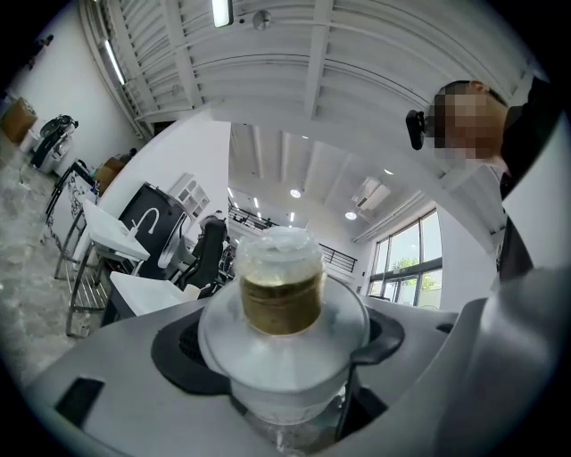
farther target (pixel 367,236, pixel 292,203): pixel 292,203
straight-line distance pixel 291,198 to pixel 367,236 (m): 4.67
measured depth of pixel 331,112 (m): 1.21
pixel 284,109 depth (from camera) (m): 1.29
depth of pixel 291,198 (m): 7.89
